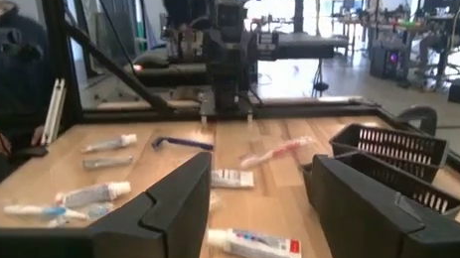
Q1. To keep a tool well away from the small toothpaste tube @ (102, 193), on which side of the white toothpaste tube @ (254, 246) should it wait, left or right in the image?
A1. right

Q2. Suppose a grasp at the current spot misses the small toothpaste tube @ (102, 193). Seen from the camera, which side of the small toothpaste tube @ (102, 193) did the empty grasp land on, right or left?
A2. right

